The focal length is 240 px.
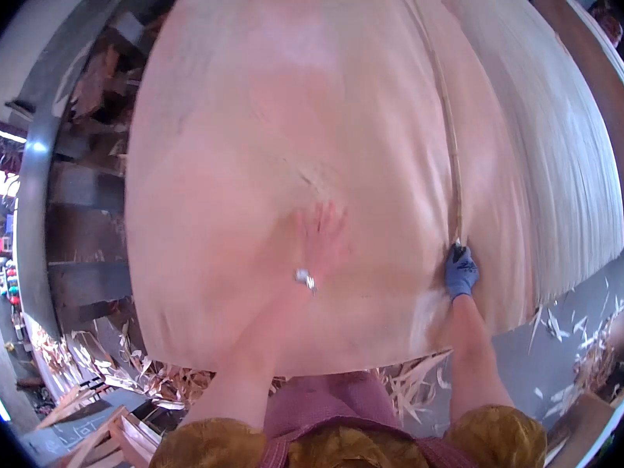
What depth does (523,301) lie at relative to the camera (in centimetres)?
50.7

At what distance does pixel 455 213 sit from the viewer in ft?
1.83

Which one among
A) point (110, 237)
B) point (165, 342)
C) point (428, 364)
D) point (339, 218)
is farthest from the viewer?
point (110, 237)

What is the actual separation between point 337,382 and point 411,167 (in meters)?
0.63

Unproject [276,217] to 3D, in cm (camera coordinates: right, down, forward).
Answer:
(-8.3, -3.7, 55.2)

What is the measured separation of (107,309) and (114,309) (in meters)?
0.09

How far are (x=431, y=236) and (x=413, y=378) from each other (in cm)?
97.4

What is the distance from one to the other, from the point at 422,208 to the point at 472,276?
0.750 ft

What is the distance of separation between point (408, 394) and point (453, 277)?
0.99 metres

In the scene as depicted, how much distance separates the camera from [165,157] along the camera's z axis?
0.61 metres

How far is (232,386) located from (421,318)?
53.3cm

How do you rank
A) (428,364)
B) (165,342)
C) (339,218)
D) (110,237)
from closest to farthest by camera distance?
(339,218) < (165,342) < (428,364) < (110,237)

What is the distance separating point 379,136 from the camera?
529 millimetres

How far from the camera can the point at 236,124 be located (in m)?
0.58

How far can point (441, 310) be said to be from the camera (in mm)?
573

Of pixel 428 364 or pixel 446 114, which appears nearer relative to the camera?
pixel 446 114

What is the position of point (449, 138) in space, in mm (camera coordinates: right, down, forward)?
(378, -260, 540)

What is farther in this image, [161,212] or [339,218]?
[161,212]

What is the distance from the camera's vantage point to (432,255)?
1.821 feet

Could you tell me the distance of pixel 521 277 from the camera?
20.15 inches

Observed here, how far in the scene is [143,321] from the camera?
0.64 meters

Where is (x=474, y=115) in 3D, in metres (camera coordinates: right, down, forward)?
(0.499, -0.360, 0.544)
